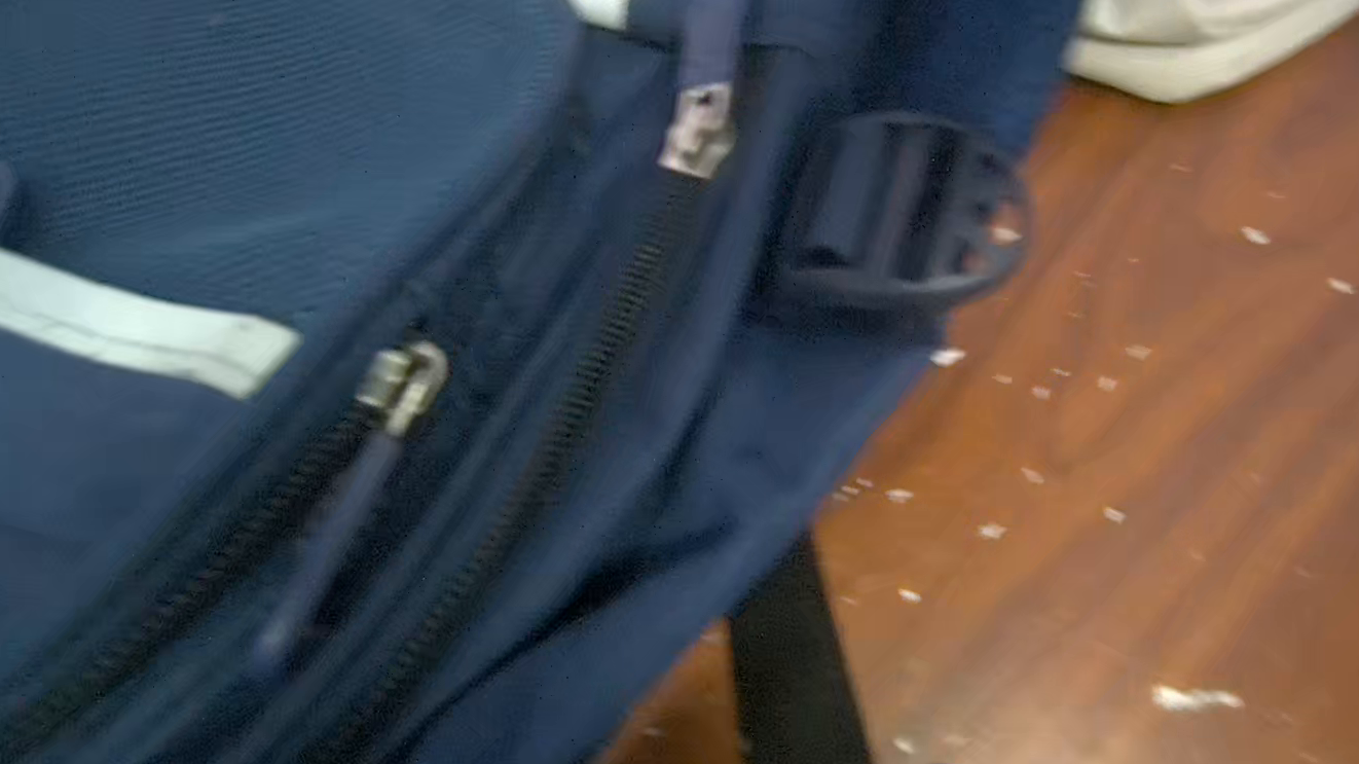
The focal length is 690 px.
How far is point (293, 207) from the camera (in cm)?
11.4
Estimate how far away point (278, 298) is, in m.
0.105
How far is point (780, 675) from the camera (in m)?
0.147
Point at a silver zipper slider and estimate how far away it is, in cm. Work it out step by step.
Pixel: (703, 132)
Endpoints: (689, 175), (717, 83)
Size in pixels = sqrt((717 - 689)**2 + (175 - 83)**2) = 96 px
Actual size ~ 1.8 cm
Distance from the camera = focal length * actual size / size in pixels = 690 * 1.8 / 96 = 12.9 cm
